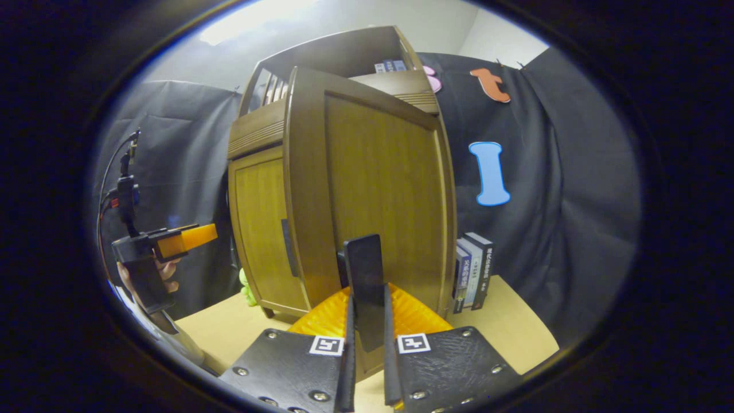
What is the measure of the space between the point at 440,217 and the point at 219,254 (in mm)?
946

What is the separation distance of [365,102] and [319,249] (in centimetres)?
19.8

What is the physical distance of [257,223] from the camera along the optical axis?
39.0 cm

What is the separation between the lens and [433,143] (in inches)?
11.41

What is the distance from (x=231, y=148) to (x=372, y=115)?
1.411ft

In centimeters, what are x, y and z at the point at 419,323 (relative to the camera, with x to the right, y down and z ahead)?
(3.3, 8.2, 9.4)

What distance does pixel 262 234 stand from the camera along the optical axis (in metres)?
0.389

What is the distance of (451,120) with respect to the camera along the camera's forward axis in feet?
2.117

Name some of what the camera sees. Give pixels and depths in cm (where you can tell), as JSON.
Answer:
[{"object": "books", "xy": [473, 269], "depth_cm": 44.2}, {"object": "tabletop", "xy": [516, 327]}]

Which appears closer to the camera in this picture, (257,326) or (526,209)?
(257,326)

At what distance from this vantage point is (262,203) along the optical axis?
380 mm

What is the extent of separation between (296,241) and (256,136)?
39.3 centimetres

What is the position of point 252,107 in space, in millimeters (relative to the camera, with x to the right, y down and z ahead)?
(-696, -705, 779)

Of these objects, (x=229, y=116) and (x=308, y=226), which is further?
(x=229, y=116)

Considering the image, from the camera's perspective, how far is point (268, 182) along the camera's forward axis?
14.63 inches

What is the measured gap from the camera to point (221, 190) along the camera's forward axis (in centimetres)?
66.8

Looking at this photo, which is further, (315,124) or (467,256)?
(467,256)

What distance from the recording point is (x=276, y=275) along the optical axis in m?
0.395
